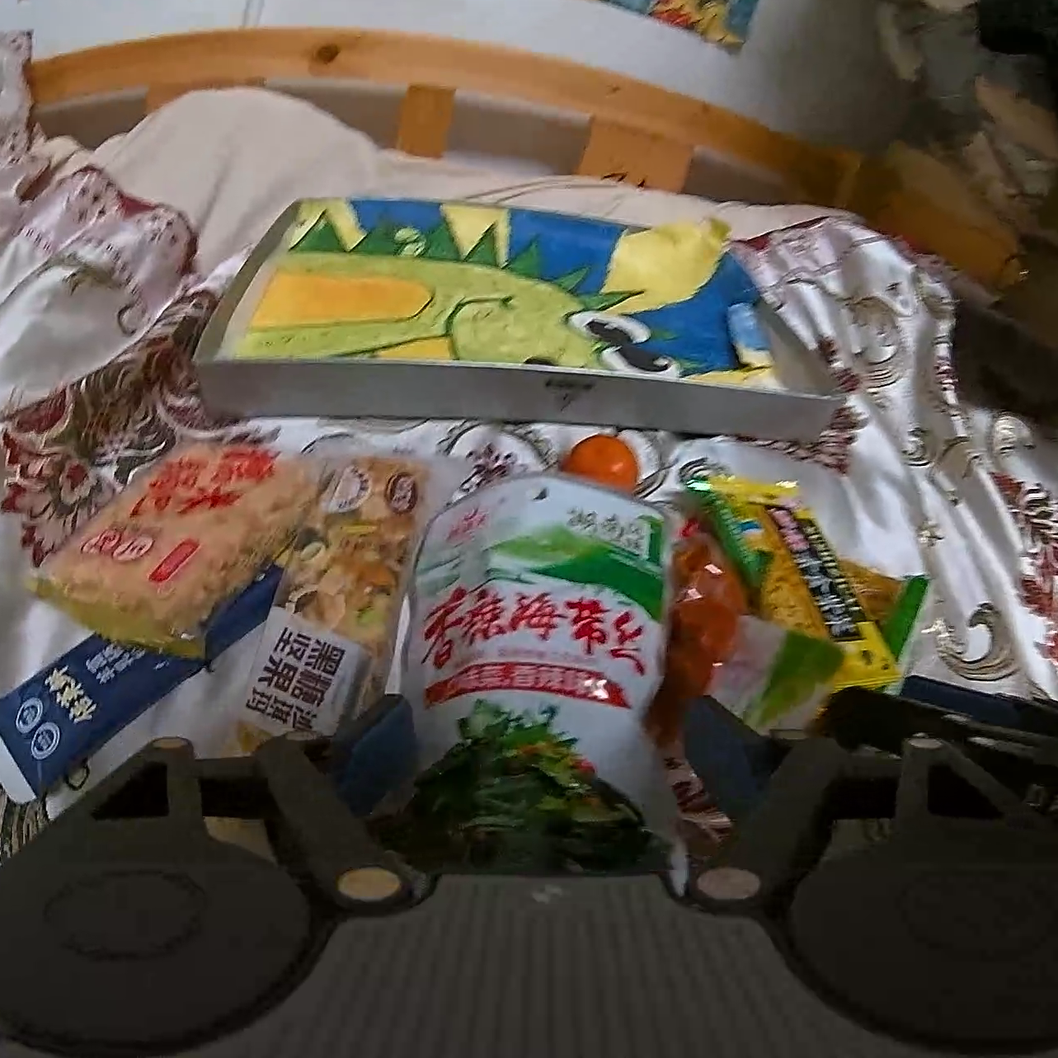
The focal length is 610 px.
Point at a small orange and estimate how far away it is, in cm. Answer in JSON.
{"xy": [607, 460], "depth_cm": 27.3}
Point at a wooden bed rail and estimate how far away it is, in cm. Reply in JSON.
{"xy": [643, 136], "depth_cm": 52.3}
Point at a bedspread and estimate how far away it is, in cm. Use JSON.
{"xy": [61, 356], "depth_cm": 22.6}
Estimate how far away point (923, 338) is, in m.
0.40
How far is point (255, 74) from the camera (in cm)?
38.1
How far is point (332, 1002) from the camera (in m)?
0.04
